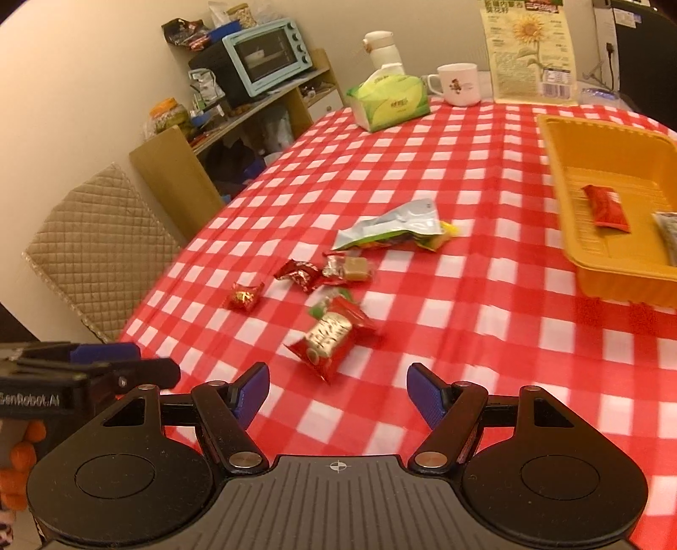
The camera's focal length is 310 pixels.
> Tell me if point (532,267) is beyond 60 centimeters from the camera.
No.
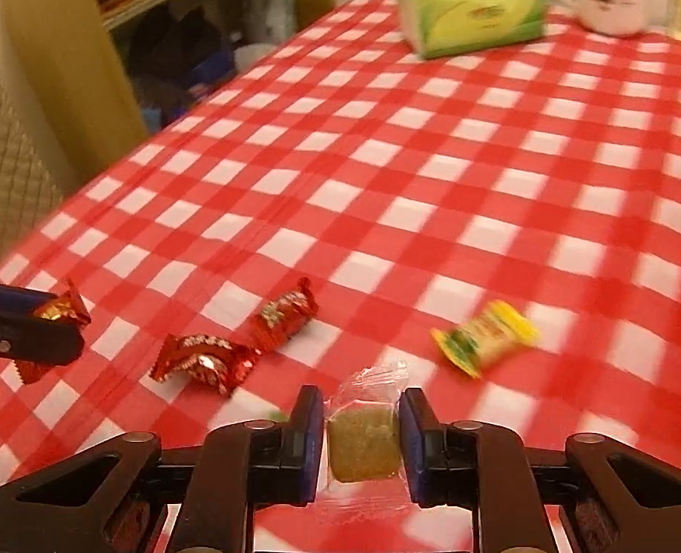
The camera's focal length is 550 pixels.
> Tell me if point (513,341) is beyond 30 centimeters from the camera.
No.
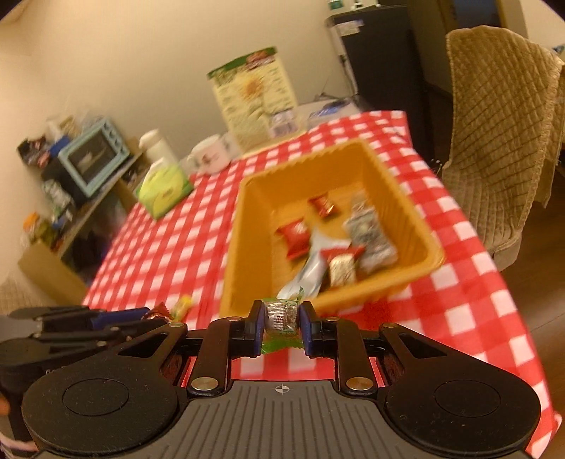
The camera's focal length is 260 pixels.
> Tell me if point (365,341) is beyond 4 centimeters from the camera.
Yes.
